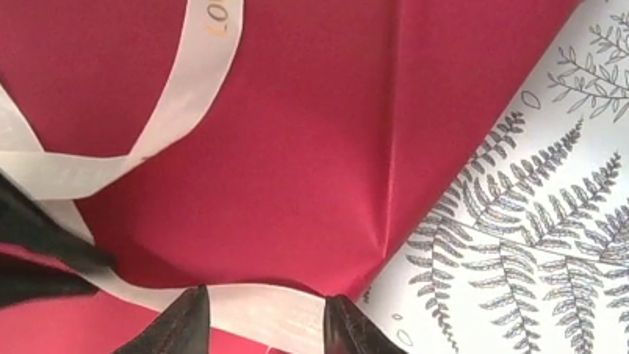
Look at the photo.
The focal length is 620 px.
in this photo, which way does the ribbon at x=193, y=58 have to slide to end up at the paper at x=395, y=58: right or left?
right
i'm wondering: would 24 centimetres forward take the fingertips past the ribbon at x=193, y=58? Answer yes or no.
yes
